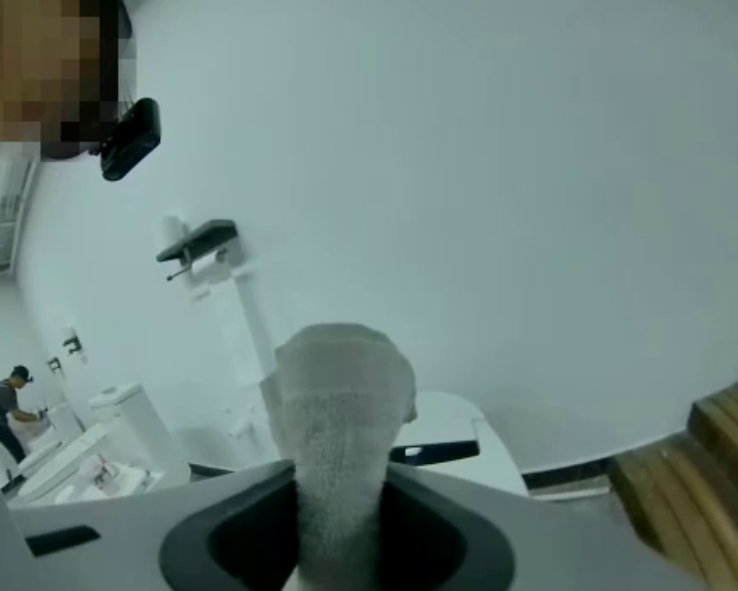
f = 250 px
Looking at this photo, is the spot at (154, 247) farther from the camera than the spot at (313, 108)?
yes

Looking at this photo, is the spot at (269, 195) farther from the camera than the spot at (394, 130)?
yes

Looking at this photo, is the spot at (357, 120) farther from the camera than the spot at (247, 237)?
no

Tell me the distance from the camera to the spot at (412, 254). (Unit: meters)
0.60 meters

